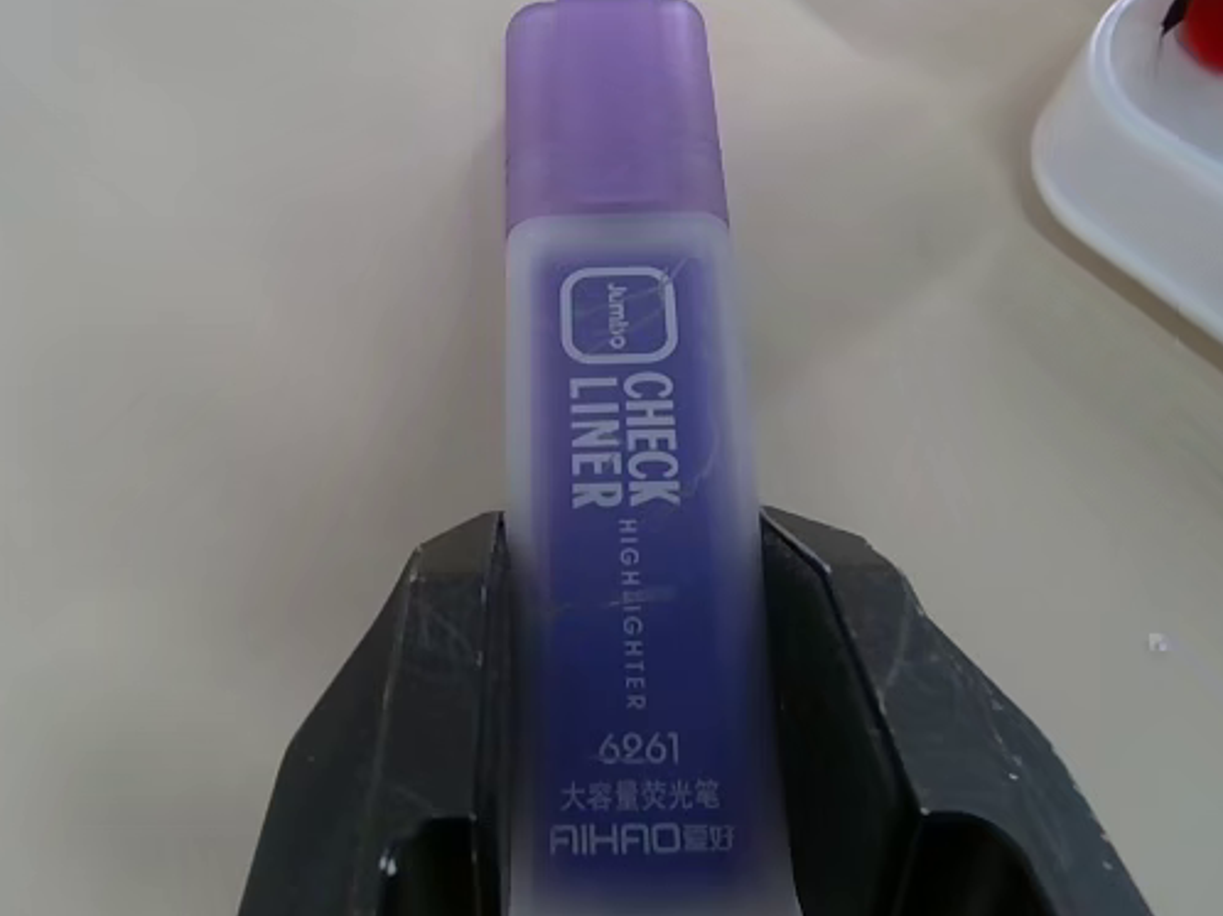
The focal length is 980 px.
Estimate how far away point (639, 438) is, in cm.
8.7
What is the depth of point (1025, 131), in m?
0.127
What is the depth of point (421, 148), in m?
0.132
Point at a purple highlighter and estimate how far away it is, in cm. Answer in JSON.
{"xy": [652, 880], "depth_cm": 7.6}
